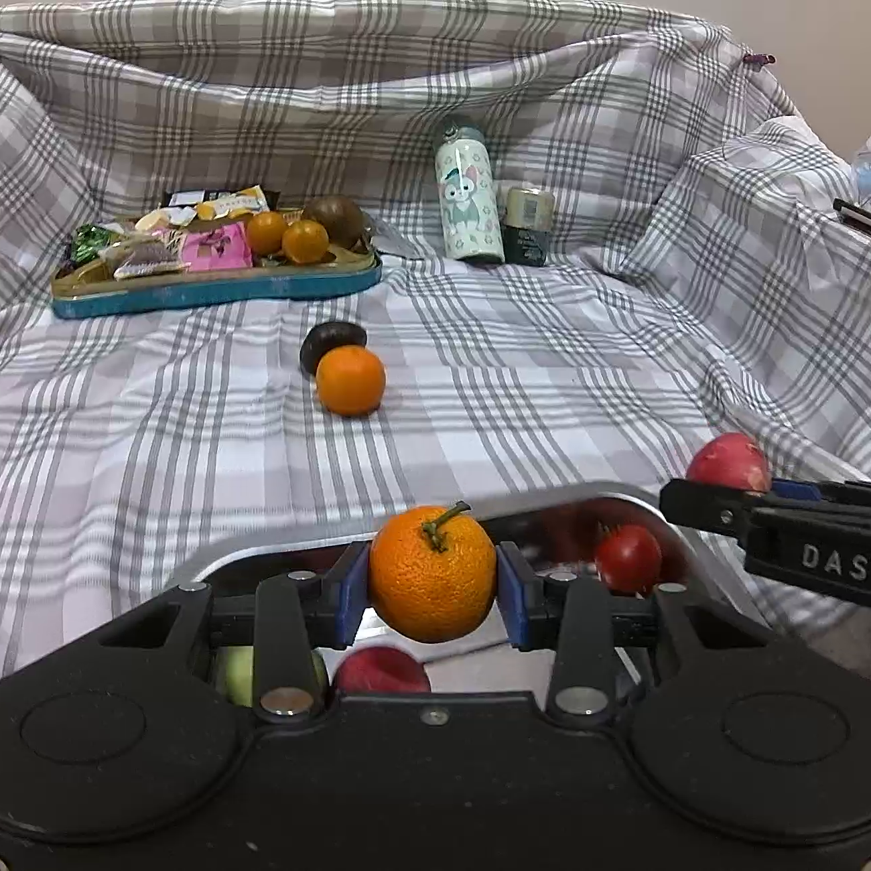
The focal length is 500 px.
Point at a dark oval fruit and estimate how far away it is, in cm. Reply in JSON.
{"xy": [329, 339], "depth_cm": 29.1}
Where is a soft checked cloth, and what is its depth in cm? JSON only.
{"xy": [566, 376], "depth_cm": 35.7}
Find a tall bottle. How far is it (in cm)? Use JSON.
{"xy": [467, 198], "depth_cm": 49.9}
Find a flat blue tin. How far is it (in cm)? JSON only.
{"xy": [218, 292], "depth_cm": 36.4}
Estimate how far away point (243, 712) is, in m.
0.056
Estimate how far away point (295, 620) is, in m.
0.081
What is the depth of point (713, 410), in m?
0.349
